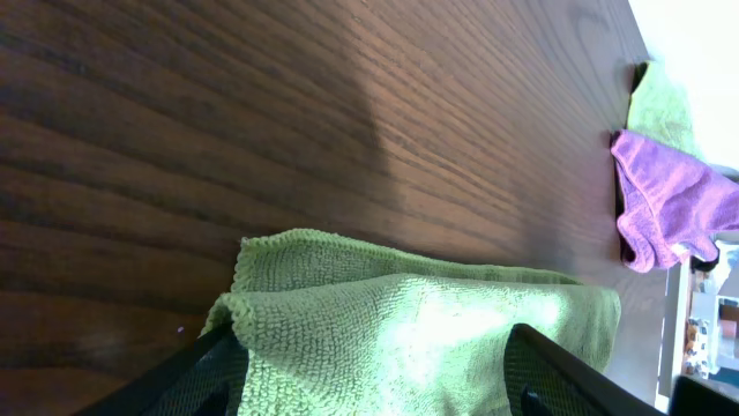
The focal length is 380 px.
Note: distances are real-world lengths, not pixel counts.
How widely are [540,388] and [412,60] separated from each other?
129 mm

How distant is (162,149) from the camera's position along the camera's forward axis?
9.2 cm

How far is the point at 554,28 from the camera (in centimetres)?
26.4

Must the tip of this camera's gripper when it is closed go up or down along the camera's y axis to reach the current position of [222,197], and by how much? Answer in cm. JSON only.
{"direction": "up", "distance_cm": 3.7}

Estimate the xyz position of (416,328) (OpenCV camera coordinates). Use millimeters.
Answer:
(16, 45, 140)

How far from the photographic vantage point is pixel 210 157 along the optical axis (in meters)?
0.100

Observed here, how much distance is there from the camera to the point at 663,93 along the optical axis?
45.6 centimetres

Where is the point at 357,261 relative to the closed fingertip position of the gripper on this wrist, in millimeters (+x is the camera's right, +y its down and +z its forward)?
(-4, -15, 38)

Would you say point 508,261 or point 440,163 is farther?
point 508,261

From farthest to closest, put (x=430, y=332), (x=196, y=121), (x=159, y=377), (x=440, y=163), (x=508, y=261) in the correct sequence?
(x=508, y=261), (x=440, y=163), (x=430, y=332), (x=196, y=121), (x=159, y=377)

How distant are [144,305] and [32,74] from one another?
0.055 meters

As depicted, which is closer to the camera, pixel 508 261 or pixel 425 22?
pixel 425 22

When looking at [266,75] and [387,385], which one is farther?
[387,385]

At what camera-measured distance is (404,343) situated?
5.36 inches

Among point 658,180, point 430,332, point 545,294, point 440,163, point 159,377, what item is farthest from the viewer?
point 658,180

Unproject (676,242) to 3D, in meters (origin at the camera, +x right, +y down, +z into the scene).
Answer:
(0.383, 0.042, 0.468)

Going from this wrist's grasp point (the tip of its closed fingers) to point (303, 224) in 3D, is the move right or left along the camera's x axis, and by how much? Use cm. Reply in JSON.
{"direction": "left", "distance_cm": 2.2}

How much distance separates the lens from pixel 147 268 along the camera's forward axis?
91mm

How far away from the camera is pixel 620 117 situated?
41.3 centimetres

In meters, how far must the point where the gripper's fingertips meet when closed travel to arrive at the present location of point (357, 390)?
0.032

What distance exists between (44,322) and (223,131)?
59mm

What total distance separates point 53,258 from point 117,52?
0.155 feet

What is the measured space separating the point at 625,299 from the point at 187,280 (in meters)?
0.555

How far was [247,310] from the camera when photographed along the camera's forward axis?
89mm

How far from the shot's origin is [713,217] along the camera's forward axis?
48.2 cm

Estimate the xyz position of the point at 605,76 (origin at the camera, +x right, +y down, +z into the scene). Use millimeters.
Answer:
(228, -128, 363)

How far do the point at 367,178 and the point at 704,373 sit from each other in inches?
51.38
